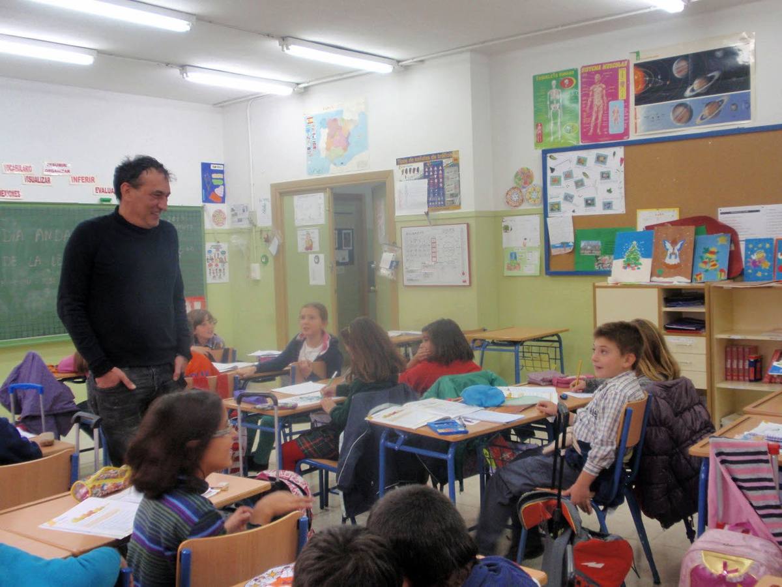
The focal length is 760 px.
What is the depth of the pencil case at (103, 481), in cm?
239.8
